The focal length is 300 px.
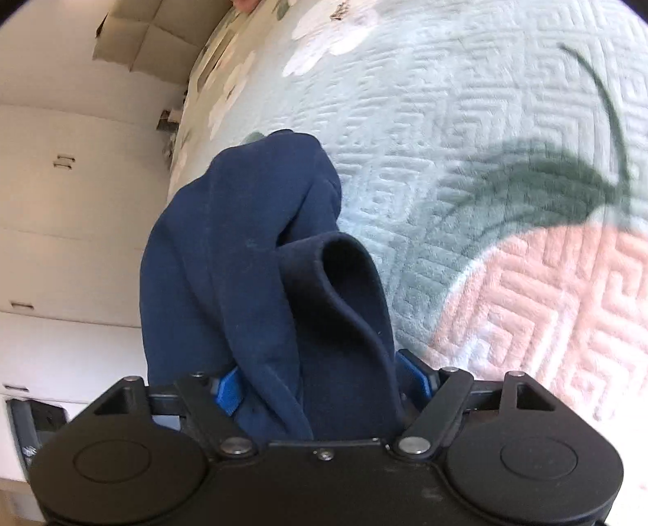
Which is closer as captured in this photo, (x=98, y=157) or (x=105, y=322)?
(x=105, y=322)

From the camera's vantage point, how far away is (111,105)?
146.5 cm

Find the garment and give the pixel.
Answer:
(261,284)

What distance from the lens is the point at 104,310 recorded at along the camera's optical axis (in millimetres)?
1194

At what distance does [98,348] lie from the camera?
1.104 metres

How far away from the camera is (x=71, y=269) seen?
1135 mm

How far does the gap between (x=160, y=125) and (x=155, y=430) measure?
2.032 m

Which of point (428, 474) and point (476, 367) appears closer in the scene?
point (428, 474)

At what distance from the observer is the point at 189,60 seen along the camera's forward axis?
1.278 metres

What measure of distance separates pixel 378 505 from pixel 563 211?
131mm

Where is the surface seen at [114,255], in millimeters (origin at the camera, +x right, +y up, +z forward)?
(-1113, 55, 1332)

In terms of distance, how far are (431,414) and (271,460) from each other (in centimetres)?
4.1

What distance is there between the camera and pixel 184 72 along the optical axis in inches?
53.93

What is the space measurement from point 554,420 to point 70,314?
163.4cm

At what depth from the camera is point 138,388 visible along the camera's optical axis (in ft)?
0.246

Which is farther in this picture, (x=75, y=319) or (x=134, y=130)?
(x=134, y=130)

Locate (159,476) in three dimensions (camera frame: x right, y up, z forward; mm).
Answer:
(-31, -39, 40)

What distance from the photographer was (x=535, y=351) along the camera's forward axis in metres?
0.102
